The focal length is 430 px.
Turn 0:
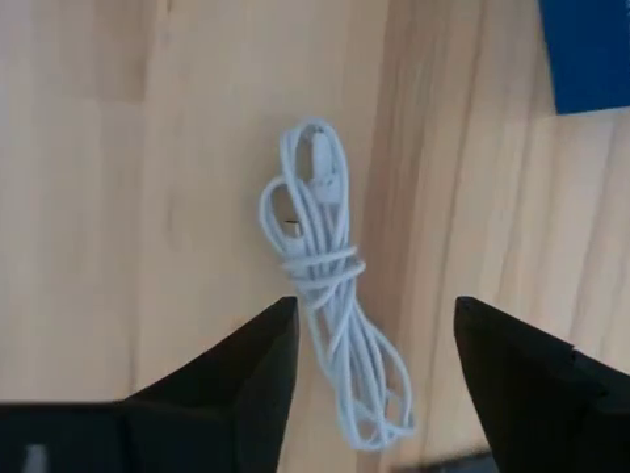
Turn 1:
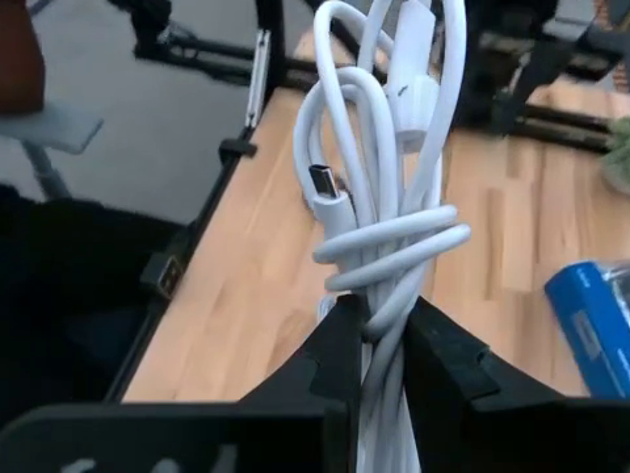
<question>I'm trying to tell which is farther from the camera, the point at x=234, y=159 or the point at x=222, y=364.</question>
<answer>The point at x=234, y=159.</answer>
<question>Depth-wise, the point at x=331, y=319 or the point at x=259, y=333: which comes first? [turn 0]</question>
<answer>The point at x=259, y=333.</answer>
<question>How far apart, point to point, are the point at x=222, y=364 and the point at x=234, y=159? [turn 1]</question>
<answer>0.341m.</answer>
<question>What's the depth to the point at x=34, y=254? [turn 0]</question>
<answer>0.206m.</answer>
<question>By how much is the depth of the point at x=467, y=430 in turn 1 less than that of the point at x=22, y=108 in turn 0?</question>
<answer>0.134m.</answer>
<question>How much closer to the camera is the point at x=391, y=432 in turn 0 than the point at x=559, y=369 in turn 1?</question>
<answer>0.292m.</answer>
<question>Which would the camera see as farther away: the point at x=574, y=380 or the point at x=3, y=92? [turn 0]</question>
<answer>The point at x=3, y=92.</answer>
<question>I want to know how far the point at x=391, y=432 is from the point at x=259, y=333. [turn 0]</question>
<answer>0.171m.</answer>
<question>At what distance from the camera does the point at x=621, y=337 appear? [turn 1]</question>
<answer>0.465m.</answer>
